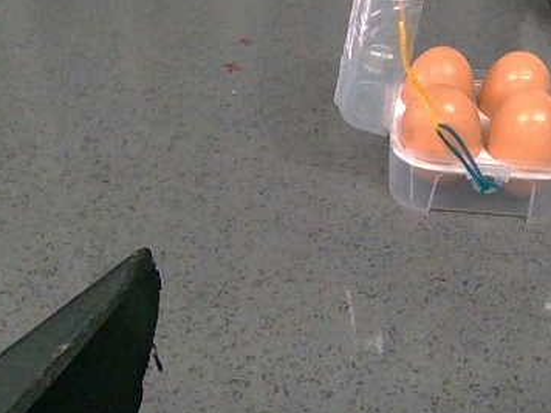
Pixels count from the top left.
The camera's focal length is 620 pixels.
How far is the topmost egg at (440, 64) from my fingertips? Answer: About 10.1 inches
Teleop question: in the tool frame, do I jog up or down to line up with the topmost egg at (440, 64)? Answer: Down
